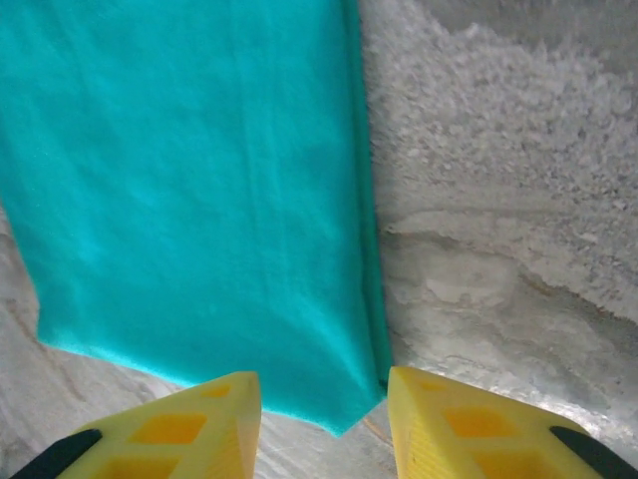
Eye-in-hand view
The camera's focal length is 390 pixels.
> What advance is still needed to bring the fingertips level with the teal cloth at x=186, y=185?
0.082 m along the approach axis.
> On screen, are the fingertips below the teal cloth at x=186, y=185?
Yes.
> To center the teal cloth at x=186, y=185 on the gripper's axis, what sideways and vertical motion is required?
Move 0.054 m to the left and 0.025 m up.
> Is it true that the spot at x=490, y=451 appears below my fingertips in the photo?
Yes.
